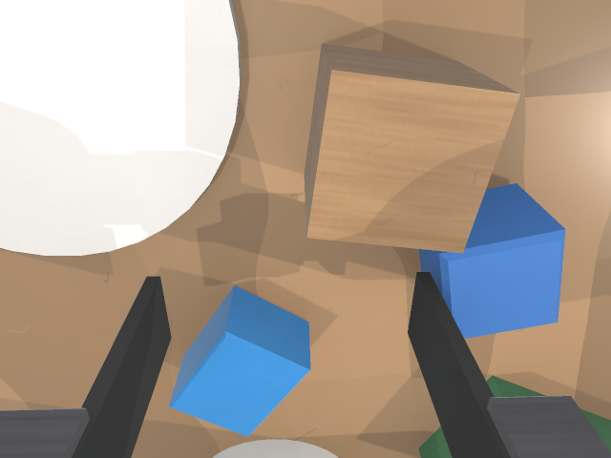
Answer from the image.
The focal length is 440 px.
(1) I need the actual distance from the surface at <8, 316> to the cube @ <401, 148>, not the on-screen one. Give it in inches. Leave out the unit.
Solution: 5.0
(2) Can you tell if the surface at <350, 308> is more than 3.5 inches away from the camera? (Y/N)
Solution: Y
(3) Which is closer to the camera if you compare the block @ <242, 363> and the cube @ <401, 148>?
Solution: cube
